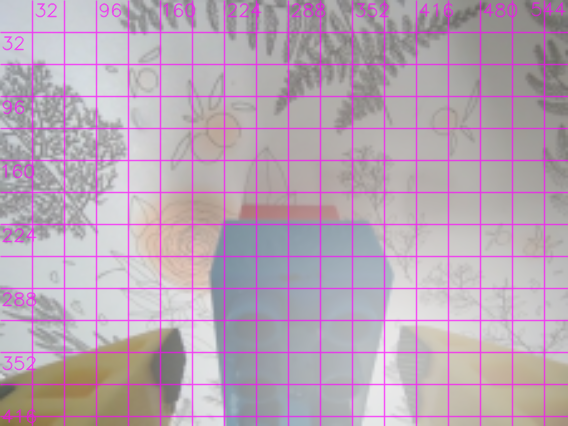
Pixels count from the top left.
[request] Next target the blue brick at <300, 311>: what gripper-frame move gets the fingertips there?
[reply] 0.002 meters right, 0.021 meters up and 0.011 meters back
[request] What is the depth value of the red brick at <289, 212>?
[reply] 0.114 meters
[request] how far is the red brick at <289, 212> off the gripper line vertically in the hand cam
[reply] 0.024 meters up
